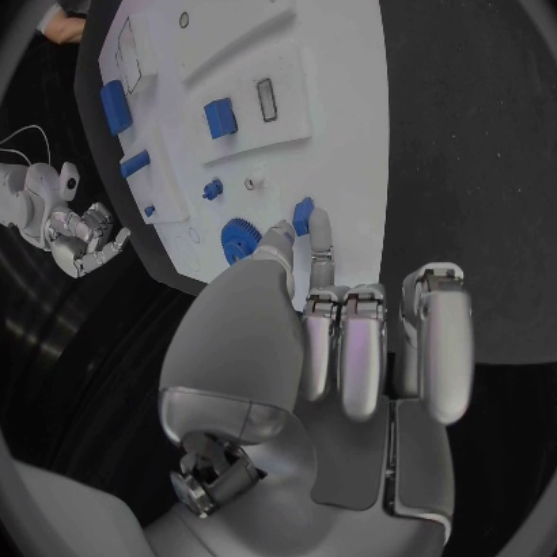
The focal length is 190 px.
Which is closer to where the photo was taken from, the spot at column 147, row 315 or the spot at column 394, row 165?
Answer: spot at column 394, row 165
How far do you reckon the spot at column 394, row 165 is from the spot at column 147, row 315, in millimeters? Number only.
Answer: 1146
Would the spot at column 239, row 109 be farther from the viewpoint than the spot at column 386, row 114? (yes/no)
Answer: Yes.
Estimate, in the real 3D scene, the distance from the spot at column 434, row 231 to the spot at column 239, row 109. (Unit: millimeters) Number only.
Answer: 160
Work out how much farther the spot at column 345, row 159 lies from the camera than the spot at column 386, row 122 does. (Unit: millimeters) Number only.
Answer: 25
